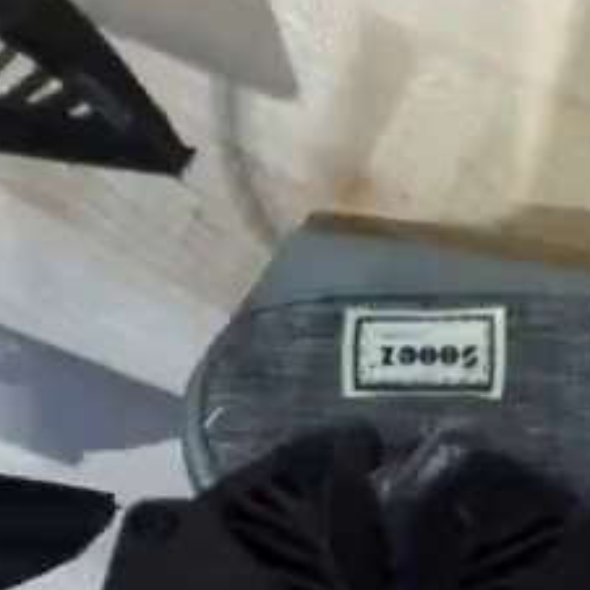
### What is the length of the white label seen at (416,353) at its widest or tallest, whichever is longer? Report lengths in m. Roughly is fine. Return JSON.
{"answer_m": 0.04}

### Any idea how wide the white label seen at (416,353) is? Report lengths in m. Roughly is fine. Return JSON.
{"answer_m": 0.02}

### Estimate how far from the lens the white label seen at (416,353) is. Report lengths in m. Roughly is fine. Return JSON.
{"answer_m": 0.22}

